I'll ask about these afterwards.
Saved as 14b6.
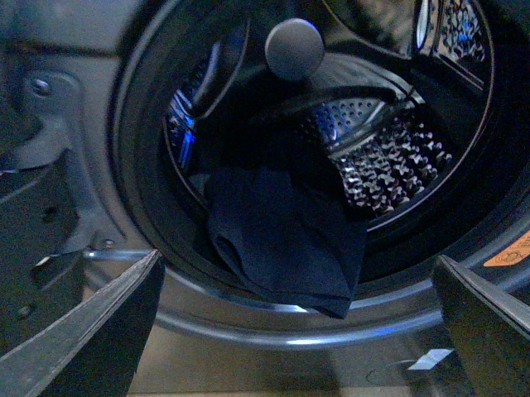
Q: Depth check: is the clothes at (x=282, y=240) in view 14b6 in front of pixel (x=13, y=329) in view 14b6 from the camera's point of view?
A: no
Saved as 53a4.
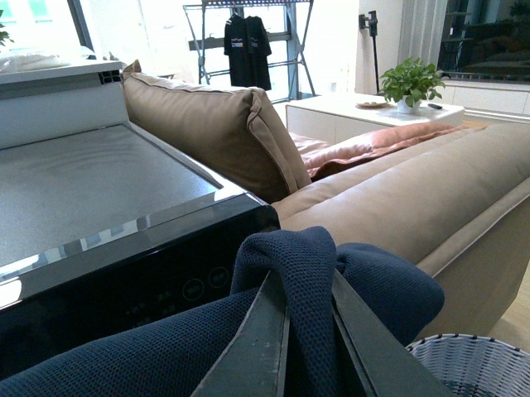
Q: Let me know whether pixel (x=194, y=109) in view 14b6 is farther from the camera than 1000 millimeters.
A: no
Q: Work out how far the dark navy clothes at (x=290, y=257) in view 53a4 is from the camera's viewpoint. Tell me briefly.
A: Around 80 millimeters.
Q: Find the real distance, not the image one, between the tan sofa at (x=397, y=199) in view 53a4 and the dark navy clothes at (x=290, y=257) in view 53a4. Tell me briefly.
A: Just about 517 millimeters.
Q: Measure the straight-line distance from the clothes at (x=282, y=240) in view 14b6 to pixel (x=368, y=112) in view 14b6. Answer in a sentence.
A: I get 458 millimeters.
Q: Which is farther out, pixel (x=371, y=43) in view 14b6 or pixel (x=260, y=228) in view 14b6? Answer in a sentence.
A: Pixel (x=371, y=43) in view 14b6 lies farther out.
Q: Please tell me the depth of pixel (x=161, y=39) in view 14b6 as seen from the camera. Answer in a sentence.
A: The camera is 197 millimeters from pixel (x=161, y=39) in view 14b6.
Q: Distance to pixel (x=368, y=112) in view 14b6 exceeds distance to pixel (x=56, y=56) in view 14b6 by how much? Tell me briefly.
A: About 532 millimeters further away.
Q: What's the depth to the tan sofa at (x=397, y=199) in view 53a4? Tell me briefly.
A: 550 millimeters from the camera.
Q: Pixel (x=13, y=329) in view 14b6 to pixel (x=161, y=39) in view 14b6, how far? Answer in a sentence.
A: That's roughly 220 millimeters.
